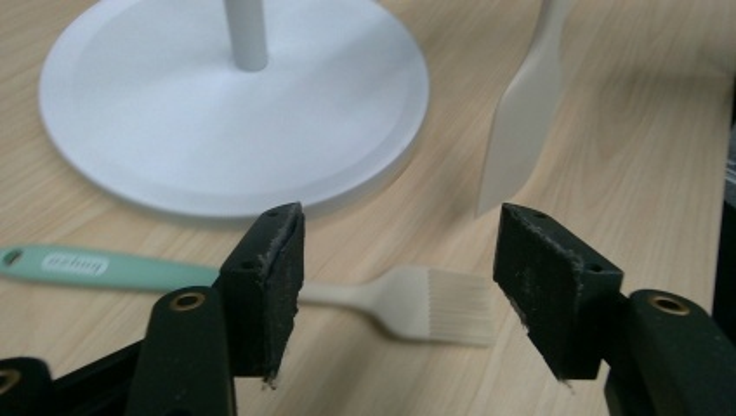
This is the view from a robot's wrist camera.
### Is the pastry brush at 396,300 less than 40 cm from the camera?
Yes.

